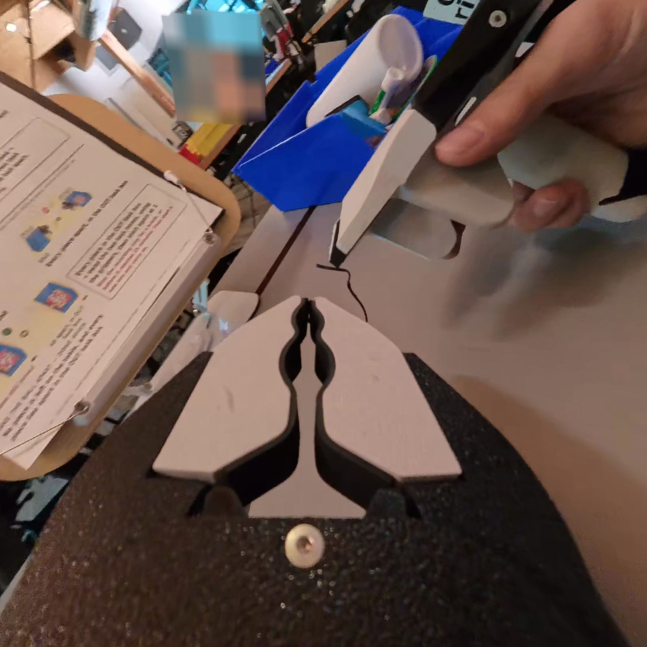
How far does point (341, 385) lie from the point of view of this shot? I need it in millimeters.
83 millimeters

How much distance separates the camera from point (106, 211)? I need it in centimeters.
30.6 centimeters

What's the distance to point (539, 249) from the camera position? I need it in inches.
8.0 inches

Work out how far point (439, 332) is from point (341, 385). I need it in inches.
5.8 inches

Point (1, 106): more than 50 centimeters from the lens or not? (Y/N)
N

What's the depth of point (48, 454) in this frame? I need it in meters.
0.247 meters

